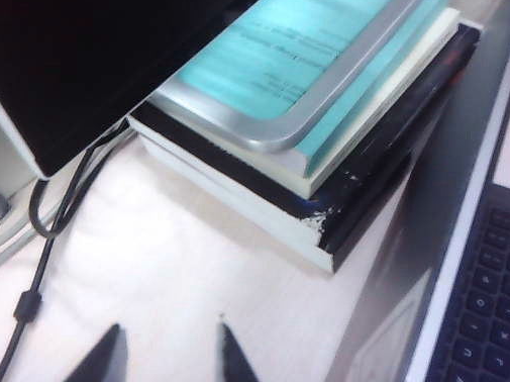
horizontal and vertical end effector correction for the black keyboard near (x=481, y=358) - Right 17.8 cm; down 17.5 cm
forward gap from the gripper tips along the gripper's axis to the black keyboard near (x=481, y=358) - 13.1 cm
